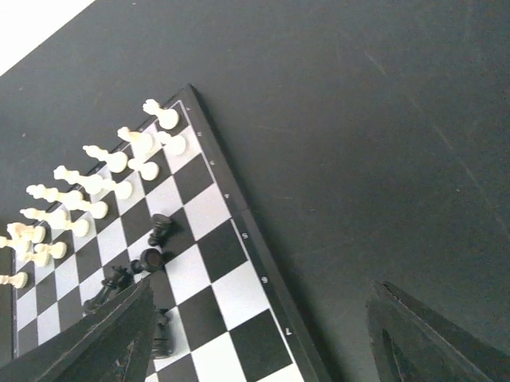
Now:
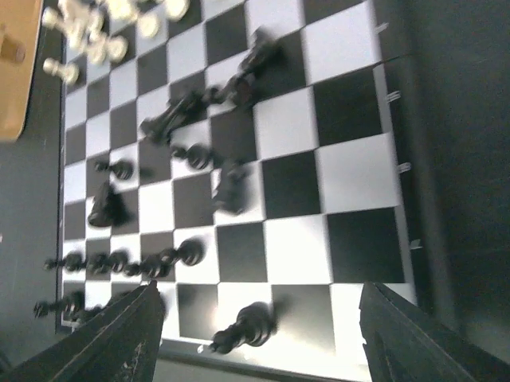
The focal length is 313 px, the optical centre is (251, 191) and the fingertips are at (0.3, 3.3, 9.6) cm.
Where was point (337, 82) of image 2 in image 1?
[212, 235]
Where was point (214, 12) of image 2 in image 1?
[126, 208]
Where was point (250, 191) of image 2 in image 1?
[174, 332]
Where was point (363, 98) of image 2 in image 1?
[230, 241]
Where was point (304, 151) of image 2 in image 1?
[204, 288]
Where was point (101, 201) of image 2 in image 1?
out of view
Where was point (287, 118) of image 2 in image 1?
[188, 269]
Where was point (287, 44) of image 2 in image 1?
[177, 218]
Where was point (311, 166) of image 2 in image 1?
[211, 298]
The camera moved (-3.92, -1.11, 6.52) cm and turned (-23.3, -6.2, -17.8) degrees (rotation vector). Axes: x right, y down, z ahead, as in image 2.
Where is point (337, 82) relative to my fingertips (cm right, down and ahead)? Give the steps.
Match in image 1: (212, 235)
Lens distortion: small
Corrected for the turn = (212, 235) rotated by (23.3, 6.2, 17.8) degrees = (254, 98)
Parallax in x = 254 − 337 = -83 px
Pixels from centre = 254 − 251 = 3 px
Depth = (focal length × move right − pixels from centre × move ahead) ÷ parallax = (313 × (-3.92) − 3 × 6.52) ÷ (-83) = (-1226.96 − 19.56) ÷ (-83) = -1246.52 ÷ (-83) = 15.0 cm
Right of the camera = (x − centre x) × depth ÷ focal length = (337 − 251) × 15.0 ÷ 313 = 4.1 cm
Down from the camera = (y − centre y) × depth ÷ focal length = (82 − 191) × 15.0 ÷ 313 = -5.2 cm
Offset = (right, down, depth) − fingertips = (4.1, -5.2, 15.0) − (0.3, 3.3, 9.6) = (3.8, -8.5, 5.4) cm
If I closed now, would that point be between the fingertips? no
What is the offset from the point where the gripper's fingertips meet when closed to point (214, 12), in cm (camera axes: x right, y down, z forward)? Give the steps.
Match in image 1: (126, 208)
Lens distortion: small
Corrected for the turn = (126, 208) rotated by (23.3, 6.2, 17.8) degrees = (176, 43)
Parallax in x = 176 − 214 = -38 px
Pixels from centre = 176 − 251 = -75 px
Depth = (focal length × move right − pixels from centre × move ahead) ÷ parallax = (313 × (-3.92) − (-75) × 6.52) ÷ (-38) = (-1226.96 − (-489)) ÷ (-38) = -737.96 ÷ (-38) = 19.4 cm
Right of the camera = (x − centre x) × depth ÷ focal length = (214 − 251) × 19.4 ÷ 313 = -2.3 cm
Down from the camera = (y − centre y) × depth ÷ focal length = (12 − 191) × 19.4 ÷ 313 = -11.1 cm
Offset = (right, down, depth) − fingertips = (-2.3, -11.1, 19.4) − (0.3, 3.3, 9.6) = (-2.6, -14.4, 9.8) cm
If I closed now, would that point be between the fingertips? no
